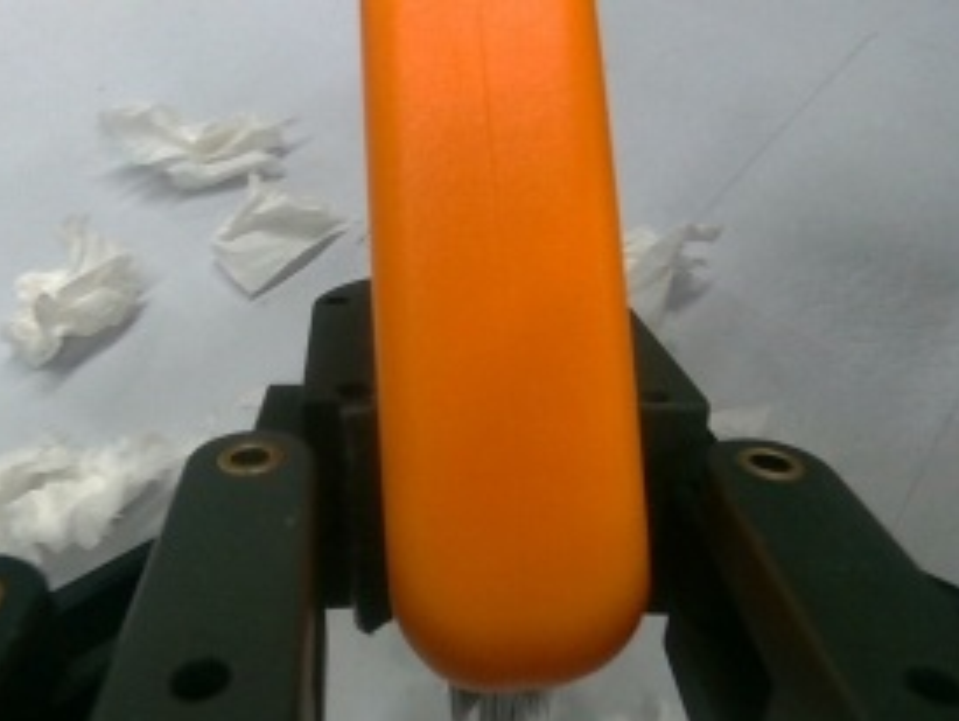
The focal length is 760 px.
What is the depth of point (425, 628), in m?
0.07
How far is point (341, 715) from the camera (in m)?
0.16
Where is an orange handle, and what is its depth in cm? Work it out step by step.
Position in the image: (516, 526)
Endpoints: (379, 350), (627, 331)
Size in the image = √((627 - 379)² + (350 - 331)²) = 249 px
True size ≈ 2.6 cm
Distance = focal length × true size / size in the image = 760 × 2.6 / 249 = 7.9 cm
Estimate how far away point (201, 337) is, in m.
0.21
